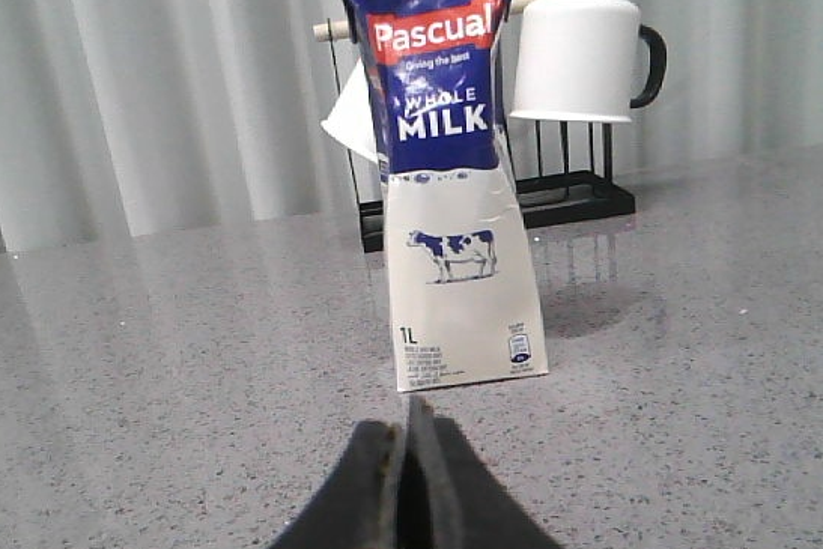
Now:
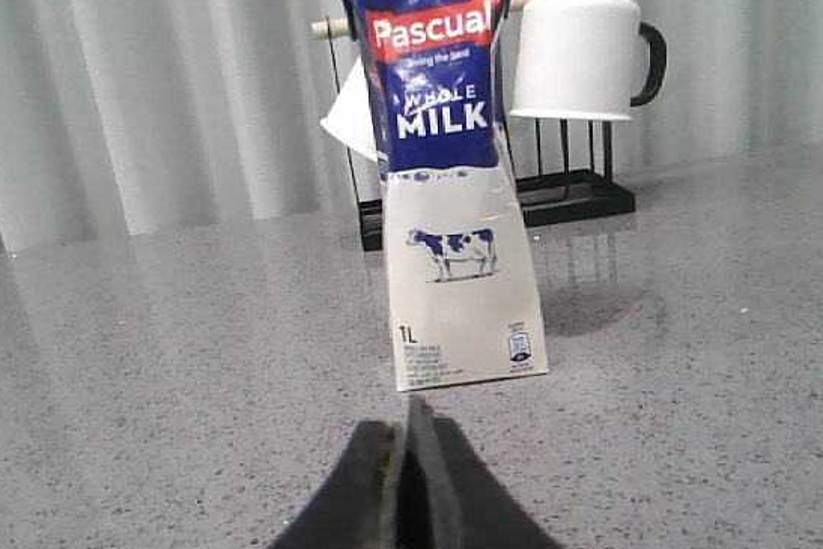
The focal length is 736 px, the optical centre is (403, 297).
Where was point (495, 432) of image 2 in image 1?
[495, 432]
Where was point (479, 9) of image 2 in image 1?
[479, 13]
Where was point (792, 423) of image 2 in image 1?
[790, 423]
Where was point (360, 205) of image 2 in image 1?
[360, 206]
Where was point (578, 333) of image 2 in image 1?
[578, 334]
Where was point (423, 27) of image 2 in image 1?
[424, 31]
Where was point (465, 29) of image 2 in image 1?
[466, 32]
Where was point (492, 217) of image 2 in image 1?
[492, 218]
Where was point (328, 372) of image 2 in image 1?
[329, 373]
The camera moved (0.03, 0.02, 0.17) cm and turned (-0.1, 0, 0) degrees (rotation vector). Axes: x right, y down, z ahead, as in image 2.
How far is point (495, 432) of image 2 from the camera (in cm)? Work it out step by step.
Same point in image 1: (495, 432)
Lens distortion: small
Without the rotation = (495, 432) rotated by (0.1, 0, 0) degrees = (495, 431)
Disparity in y = 431 - 432 = -1 px, too small to triangulate
Depth ≈ 31.6 cm
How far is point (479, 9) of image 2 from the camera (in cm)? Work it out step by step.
Same point in image 1: (479, 13)
Lens distortion: small
Without the rotation = (479, 13) rotated by (0.1, 0, 0) degrees = (479, 12)
Disparity in y = 12 - 9 = 3 px, too small to triangulate
Depth ≈ 29.1 cm
